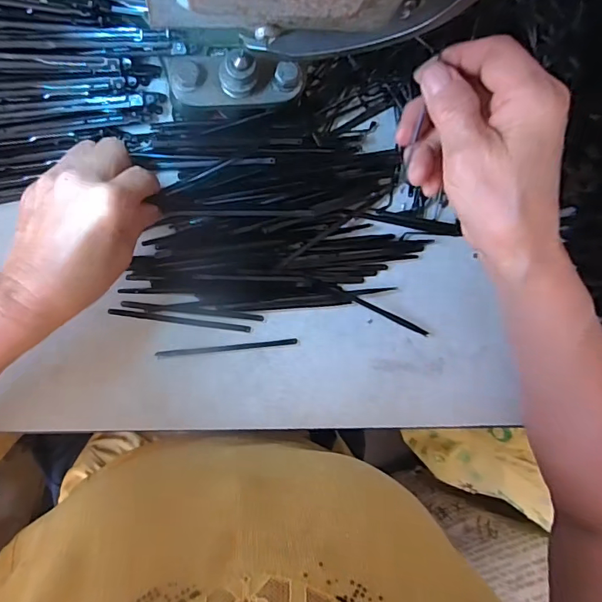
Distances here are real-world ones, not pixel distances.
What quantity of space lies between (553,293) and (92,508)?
268mm

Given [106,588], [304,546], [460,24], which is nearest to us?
[106,588]

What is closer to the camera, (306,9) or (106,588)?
(306,9)

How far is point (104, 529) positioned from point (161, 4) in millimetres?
233

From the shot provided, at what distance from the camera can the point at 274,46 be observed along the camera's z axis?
24.3 centimetres

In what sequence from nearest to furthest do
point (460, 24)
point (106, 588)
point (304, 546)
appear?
point (106, 588) → point (304, 546) → point (460, 24)

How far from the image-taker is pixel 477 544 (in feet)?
2.756

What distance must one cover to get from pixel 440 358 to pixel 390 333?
42 millimetres

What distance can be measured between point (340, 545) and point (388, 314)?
0.551 feet

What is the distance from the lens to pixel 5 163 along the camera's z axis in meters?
0.288

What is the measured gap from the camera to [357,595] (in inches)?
8.26

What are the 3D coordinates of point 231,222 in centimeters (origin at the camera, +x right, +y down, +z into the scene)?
(-5.0, -5.2, 31.3)

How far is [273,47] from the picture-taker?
243 millimetres

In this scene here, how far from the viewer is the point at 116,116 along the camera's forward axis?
0.298 m

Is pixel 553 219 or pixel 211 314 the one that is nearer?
pixel 553 219

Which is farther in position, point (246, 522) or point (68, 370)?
point (68, 370)

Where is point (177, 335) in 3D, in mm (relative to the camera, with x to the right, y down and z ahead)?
(-89, 25, 316)

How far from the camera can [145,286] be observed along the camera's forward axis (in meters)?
0.307

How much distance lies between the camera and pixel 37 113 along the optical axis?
285 mm

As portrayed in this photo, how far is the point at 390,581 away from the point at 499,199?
0.190m

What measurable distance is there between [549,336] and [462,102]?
0.447 ft

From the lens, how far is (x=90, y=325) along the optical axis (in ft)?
0.988

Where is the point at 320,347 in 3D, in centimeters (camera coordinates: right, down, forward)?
(1.0, 3.4, 33.7)
